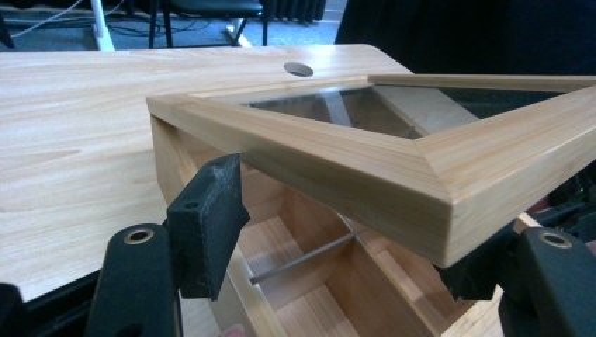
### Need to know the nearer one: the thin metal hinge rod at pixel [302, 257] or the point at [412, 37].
thin metal hinge rod at pixel [302, 257]

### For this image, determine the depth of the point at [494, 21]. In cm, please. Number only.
108.9

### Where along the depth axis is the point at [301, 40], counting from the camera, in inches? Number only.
82.2

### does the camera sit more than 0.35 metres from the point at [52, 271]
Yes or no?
no

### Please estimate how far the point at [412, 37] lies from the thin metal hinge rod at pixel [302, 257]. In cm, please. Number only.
150.8

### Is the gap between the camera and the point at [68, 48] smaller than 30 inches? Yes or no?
no

